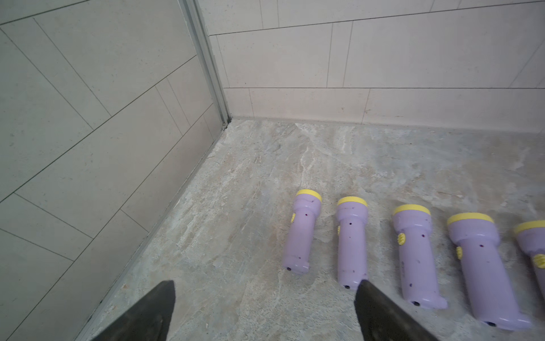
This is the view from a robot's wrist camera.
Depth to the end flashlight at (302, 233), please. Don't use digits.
Twenty-eight centimetres

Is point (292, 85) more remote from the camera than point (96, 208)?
Yes

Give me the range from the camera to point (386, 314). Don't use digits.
Seven centimetres

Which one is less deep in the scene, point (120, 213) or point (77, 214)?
Point (77, 214)

